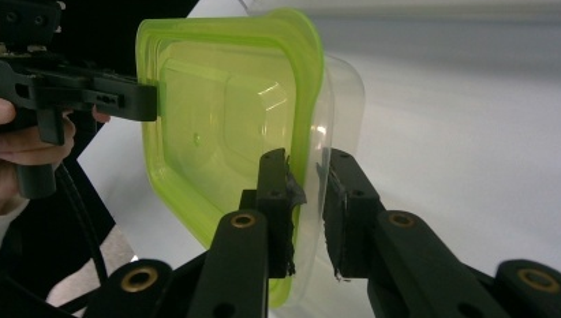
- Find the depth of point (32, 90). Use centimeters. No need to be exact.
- 17 cm
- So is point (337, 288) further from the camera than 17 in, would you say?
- No
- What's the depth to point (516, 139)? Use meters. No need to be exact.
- 0.16 m
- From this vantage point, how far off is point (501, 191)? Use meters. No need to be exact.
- 0.16 m
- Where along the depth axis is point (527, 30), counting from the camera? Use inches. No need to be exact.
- 7 in
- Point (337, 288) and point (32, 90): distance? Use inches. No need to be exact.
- 8 in
